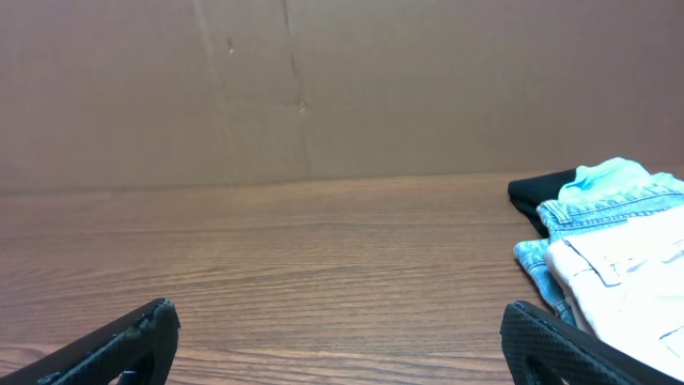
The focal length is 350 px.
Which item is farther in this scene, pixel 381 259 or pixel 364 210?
pixel 364 210

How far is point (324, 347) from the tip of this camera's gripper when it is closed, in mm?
237

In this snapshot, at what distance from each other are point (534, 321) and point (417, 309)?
0.894 ft

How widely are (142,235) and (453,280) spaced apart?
1.479 feet

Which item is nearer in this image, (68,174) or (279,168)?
(279,168)

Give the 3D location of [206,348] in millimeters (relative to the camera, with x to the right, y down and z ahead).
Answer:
(-123, 146, 320)

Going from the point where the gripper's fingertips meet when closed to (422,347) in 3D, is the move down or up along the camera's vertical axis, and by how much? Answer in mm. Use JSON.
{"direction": "down", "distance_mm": 99}

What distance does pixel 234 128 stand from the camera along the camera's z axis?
0.623 m

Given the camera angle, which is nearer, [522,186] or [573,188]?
[573,188]

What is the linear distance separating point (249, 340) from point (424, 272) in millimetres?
196

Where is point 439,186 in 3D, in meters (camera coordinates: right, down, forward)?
(0.167, -0.007, 0.573)

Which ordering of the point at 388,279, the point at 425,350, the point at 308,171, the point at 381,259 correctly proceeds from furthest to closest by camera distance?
the point at 308,171
the point at 381,259
the point at 388,279
the point at 425,350

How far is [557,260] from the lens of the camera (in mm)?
322

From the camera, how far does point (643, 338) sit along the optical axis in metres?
0.252

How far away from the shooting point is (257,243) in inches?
18.64

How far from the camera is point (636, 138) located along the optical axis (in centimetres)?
56.7

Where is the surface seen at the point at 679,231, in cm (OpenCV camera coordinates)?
(31.3, 3.7, 31.6)

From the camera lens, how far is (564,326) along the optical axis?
7.4 centimetres

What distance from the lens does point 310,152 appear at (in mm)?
628

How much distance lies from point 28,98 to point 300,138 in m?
0.519

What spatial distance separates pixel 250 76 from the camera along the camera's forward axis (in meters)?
0.581

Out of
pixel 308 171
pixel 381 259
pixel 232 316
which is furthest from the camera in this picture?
pixel 308 171

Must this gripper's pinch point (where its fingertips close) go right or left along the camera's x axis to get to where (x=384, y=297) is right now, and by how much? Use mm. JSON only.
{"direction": "right", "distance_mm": 47}

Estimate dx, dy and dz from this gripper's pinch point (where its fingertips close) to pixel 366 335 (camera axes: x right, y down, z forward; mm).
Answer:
(25, 96, 220)

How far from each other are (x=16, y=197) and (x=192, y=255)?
561mm

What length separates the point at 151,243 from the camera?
0.503 meters
